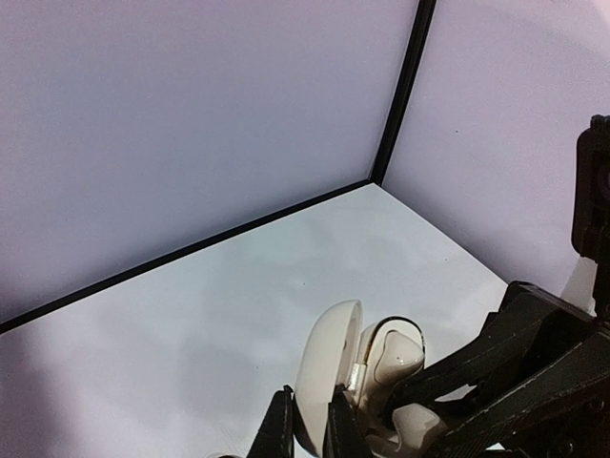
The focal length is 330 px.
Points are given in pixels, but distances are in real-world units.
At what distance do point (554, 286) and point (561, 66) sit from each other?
0.496 metres

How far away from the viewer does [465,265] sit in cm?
68.1

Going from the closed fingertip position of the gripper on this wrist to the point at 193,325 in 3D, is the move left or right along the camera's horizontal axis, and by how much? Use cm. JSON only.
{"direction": "left", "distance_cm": 16.7}

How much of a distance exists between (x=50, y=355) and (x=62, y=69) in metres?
0.424

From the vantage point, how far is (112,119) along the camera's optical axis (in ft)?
1.298

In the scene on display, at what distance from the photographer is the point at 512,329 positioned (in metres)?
0.094

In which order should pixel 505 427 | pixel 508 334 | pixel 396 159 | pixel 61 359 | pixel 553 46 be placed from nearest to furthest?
pixel 505 427 → pixel 508 334 → pixel 61 359 → pixel 553 46 → pixel 396 159

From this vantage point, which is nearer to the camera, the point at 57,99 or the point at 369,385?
the point at 369,385

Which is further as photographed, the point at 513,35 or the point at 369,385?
the point at 513,35

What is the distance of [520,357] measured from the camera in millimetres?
92

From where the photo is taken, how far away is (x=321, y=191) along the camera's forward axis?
825 mm

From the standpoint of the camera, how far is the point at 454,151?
2.403ft

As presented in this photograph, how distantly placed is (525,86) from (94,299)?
3.085ft

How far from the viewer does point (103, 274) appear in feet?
1.751

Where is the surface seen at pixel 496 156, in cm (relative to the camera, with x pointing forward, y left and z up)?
(64.7, -45.9, 16.8)

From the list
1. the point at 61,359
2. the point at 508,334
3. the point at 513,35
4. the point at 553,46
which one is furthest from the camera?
the point at 513,35

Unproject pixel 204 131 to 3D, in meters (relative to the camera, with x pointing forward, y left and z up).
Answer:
(0.509, 0.153, 0.163)

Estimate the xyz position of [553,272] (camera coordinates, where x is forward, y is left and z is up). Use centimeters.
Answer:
(60.1, -60.2, -9.9)

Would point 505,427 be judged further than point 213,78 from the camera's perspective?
No

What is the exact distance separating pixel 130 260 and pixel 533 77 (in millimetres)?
891

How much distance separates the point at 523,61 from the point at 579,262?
1.496 feet

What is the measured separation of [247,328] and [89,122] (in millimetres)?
391

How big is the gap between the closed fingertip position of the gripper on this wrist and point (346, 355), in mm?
20

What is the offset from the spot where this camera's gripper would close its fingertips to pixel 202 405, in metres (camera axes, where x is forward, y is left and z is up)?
(0.302, 0.133, -0.187)

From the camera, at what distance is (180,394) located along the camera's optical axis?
0.400 metres

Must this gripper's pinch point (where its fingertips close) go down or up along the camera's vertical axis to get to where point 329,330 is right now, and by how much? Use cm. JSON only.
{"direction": "up", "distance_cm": 2.2}

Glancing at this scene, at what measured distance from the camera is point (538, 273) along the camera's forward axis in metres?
0.636
